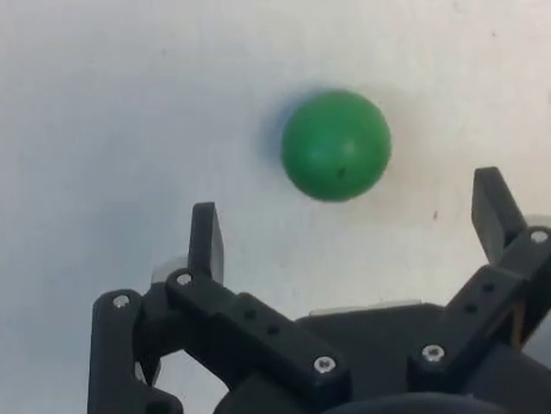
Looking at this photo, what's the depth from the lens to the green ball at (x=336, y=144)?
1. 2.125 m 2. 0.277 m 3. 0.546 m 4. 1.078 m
2
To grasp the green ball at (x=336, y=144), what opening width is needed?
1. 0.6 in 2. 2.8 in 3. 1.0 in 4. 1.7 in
4
